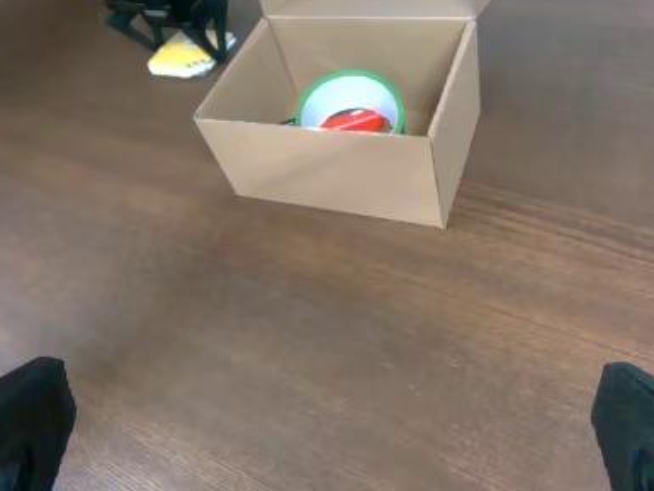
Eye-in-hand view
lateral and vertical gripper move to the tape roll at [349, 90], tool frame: 0.009 m to the right / 0.052 m down
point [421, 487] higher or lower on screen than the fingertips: lower
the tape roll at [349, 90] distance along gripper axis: 0.387 m
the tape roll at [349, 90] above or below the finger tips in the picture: above
